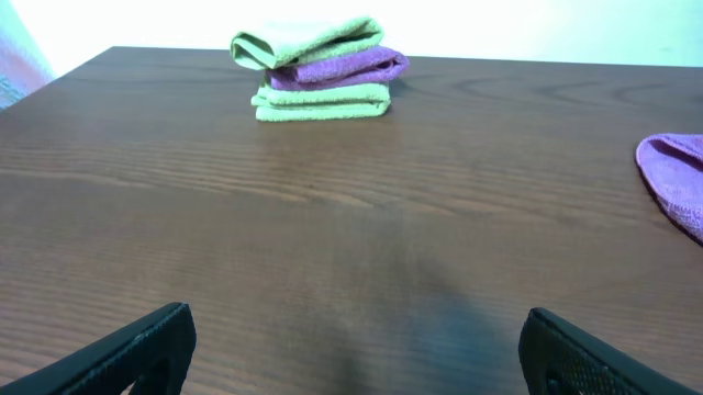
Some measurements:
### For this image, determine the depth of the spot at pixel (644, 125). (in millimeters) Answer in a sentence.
It's roughly 406 millimetres from the lens.

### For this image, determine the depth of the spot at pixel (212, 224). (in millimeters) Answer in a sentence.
It's roughly 311 millimetres from the lens.

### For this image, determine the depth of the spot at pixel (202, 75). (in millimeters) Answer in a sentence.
It's roughly 535 millimetres from the lens.

